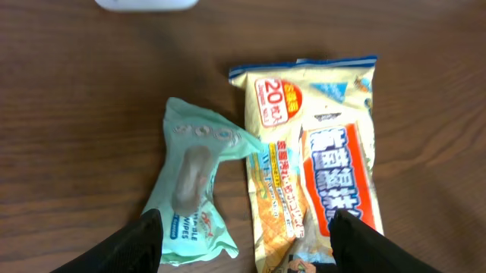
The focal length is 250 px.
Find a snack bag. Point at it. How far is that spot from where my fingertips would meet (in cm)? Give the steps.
Where the fingertips would meet: at (242, 224), depth ≈ 9.5 cm
Snack bag: at (307, 107), depth ≈ 18.4 cm
Forward = object depth − fingertip depth = 18.4 − 9.5 = 8.9 cm
Right of the fingertips ≈ 4.8 cm
Down from the fingertips ≈ -5.6 cm
Total distance = √(forward² + right² + down²) = √(8.9² + 4.8² + (-5.6)²) = 11.6 cm
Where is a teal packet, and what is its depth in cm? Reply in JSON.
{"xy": [206, 141], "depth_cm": 17.3}
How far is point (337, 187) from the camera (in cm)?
17.3
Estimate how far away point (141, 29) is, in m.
0.216
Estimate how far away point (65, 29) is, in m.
0.193
